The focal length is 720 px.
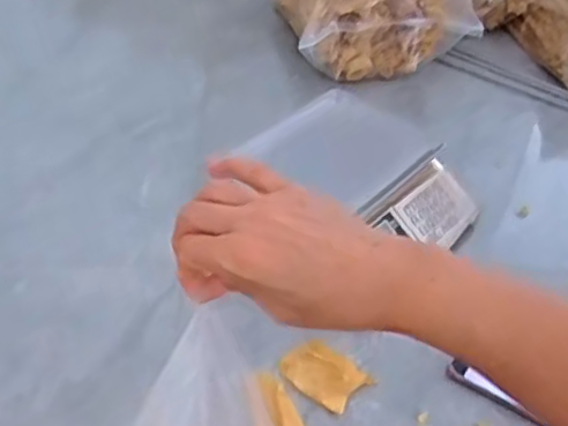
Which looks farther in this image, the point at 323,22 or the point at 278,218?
the point at 323,22

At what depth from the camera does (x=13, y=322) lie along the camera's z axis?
0.990 meters

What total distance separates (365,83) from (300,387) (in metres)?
0.790

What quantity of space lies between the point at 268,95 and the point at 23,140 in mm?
511

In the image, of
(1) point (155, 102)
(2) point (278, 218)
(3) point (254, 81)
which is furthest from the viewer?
(3) point (254, 81)

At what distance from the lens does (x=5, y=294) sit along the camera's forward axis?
1020 millimetres

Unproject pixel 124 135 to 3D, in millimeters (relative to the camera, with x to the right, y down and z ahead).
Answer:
(-276, -134, 1264)

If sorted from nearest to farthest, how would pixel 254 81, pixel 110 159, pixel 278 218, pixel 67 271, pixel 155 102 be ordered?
pixel 278 218
pixel 67 271
pixel 110 159
pixel 155 102
pixel 254 81

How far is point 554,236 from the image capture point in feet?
4.007

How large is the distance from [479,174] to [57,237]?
2.347 ft

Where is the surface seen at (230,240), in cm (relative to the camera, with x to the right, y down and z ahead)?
(-2.8, 1.5, 38.3)

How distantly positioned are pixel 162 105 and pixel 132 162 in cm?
17.5

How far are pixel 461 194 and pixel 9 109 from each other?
2.631 ft

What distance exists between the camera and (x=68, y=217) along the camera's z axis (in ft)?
3.737

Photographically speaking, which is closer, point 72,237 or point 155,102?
point 72,237

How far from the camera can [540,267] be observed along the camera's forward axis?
122.1cm

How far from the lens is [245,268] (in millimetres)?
375

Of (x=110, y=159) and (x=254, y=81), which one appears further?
(x=254, y=81)

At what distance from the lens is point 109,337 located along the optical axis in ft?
3.244

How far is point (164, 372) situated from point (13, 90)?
66.6 centimetres

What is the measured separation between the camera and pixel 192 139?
1243 millimetres

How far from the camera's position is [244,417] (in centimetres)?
92.8

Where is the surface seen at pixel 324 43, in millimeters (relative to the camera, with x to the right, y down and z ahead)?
(80, -329, 1392)
